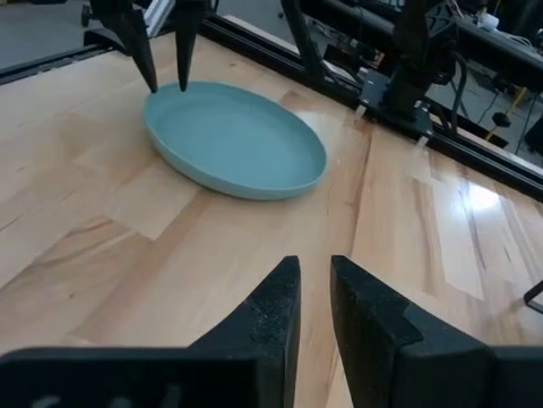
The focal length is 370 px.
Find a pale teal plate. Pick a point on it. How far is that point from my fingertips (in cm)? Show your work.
Where the fingertips would meet: pixel (320, 269), depth ≈ 10.9 cm
Pale teal plate: pixel (230, 137), depth ≈ 38.0 cm
Ahead = object depth − fingertip depth = 38.0 − 10.9 = 27.1 cm
Right of the fingertips ≈ -6.7 cm
Down from the fingertips ≈ -9.0 cm
Straight-line distance = √(ahead² + right² + down²) = √(27.1² + (-6.7)² + (-9.0)²) = 29.3 cm
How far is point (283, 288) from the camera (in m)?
0.08
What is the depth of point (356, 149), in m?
0.47
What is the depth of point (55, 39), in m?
1.95
